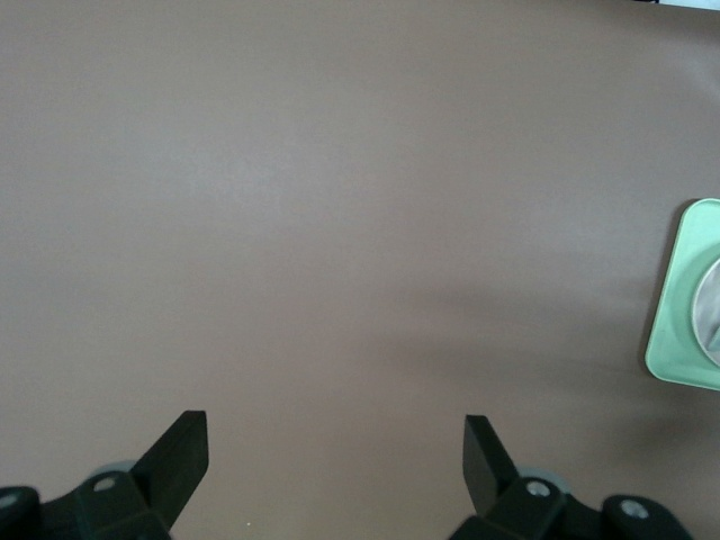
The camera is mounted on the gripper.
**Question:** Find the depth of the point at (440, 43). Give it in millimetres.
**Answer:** 597

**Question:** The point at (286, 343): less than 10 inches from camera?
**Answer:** no

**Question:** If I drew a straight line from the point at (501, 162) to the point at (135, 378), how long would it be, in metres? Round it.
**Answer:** 0.62

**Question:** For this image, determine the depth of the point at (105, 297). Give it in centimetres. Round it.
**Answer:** 63

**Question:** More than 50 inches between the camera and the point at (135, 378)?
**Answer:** no

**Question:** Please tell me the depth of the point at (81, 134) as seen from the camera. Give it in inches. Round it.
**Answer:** 24

